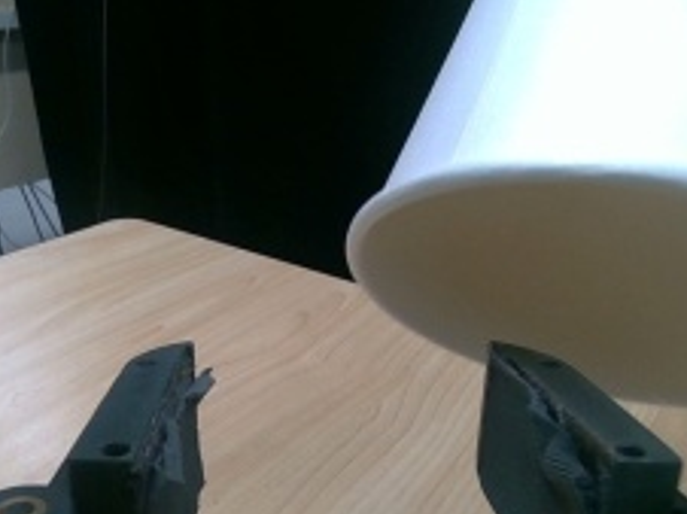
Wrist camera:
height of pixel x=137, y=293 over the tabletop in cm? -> about 0.0 centimeters
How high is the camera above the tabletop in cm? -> about 19.7 centimeters
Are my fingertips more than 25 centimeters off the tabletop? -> no
